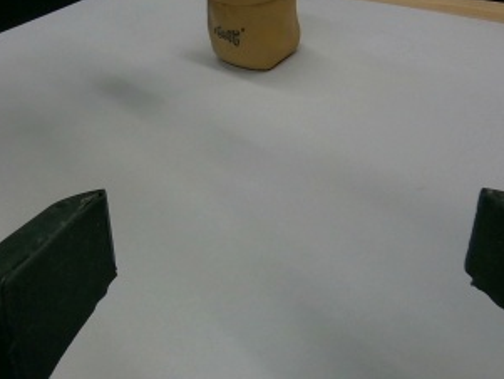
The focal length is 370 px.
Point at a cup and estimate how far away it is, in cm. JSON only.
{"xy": [253, 22], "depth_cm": 29.4}
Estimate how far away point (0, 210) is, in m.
0.244
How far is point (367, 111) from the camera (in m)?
0.261
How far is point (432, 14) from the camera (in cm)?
35.9
